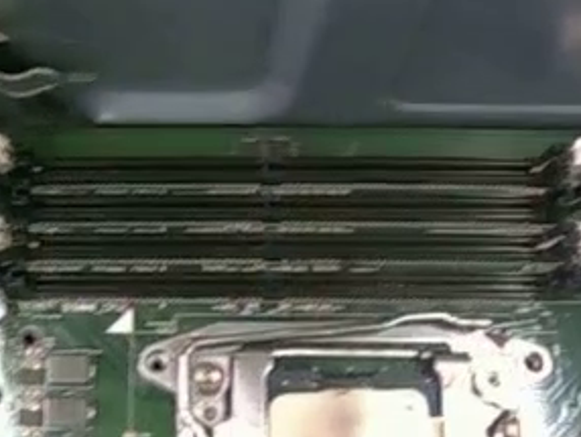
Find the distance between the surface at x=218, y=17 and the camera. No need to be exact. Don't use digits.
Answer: eighteen centimetres
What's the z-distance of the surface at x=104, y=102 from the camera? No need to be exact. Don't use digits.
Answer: twenty-one centimetres
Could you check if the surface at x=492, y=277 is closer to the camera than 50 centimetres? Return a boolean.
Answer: true
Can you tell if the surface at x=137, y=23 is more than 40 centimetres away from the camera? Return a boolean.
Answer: false
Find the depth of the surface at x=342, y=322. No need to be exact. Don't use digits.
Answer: twenty-one centimetres
